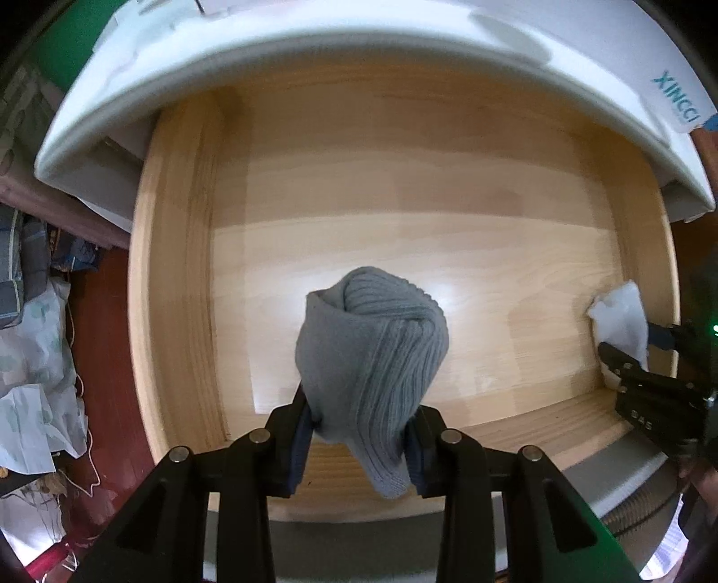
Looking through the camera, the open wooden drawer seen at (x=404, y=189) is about 7.4 in away.
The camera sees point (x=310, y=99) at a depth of 7.3 in.
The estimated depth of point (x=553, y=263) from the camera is 7.4 in.
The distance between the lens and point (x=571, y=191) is 7.5 in.
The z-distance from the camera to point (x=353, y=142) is 7.4 in.
